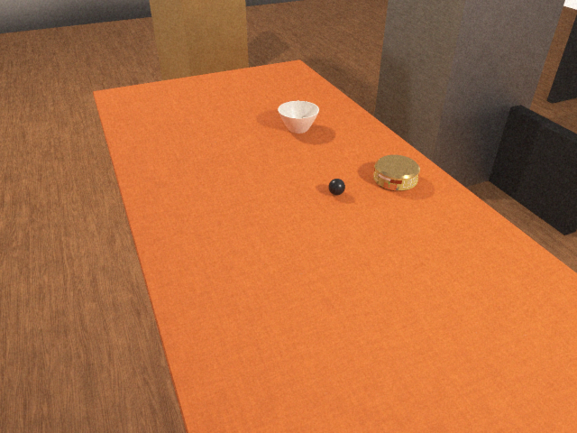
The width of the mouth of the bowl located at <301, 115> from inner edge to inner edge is 9 centimeters.
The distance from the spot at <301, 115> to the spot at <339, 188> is 32 centimeters.
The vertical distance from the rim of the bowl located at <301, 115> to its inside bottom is 5 centimeters.
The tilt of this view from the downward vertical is 52 degrees.
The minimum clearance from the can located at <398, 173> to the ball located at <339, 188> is 7 centimeters.
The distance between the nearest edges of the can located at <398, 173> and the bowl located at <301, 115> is 20 centimeters.
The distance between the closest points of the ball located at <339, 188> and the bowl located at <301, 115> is 21 centimeters.
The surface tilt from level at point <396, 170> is 0 degrees.
